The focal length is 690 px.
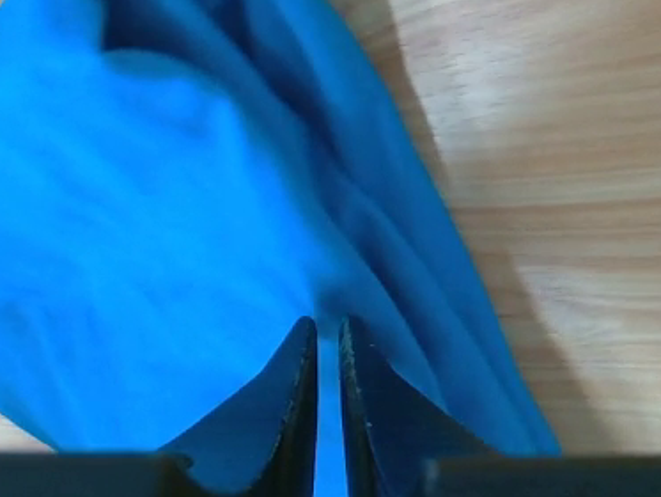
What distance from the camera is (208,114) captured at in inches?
4.96

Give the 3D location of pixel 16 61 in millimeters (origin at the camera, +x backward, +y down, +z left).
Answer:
(-124, -34, 57)

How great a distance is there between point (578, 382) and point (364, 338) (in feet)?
0.188

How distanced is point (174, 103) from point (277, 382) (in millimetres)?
55

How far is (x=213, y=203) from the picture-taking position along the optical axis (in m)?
0.141

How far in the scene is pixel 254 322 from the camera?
15.8cm

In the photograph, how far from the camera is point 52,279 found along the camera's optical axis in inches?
7.27

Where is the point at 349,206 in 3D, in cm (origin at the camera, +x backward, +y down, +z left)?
(-14.1, -0.9, -0.4)

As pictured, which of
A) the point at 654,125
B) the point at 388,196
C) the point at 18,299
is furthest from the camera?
the point at 18,299

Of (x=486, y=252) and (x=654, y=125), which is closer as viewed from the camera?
(x=654, y=125)

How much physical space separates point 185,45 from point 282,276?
0.050m

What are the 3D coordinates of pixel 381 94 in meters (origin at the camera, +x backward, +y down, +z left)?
(-0.134, -0.030, -0.010)

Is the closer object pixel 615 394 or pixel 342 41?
pixel 342 41

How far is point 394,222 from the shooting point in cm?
14.2

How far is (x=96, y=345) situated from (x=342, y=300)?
0.293ft

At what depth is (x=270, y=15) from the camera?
0.414ft

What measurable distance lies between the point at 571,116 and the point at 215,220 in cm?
7.4

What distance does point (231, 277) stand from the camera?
155 millimetres

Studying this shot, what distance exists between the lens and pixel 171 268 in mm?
162

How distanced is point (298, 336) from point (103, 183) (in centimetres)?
5.6

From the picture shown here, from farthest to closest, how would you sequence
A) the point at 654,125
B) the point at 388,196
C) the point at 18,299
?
the point at 18,299 > the point at 388,196 > the point at 654,125

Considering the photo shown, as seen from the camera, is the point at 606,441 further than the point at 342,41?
Yes

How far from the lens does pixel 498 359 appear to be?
0.500 ft
